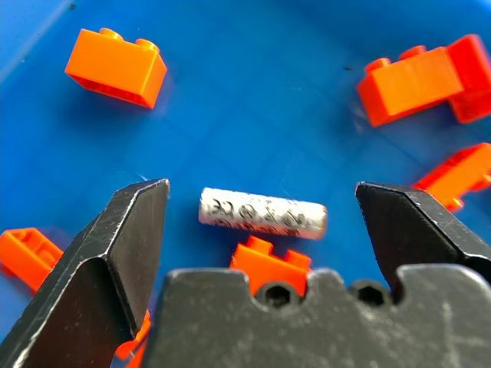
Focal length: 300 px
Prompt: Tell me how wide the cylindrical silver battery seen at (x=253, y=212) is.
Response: It's about 0.6 inches across.

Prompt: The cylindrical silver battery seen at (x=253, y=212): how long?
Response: Approximately 2.1 inches.

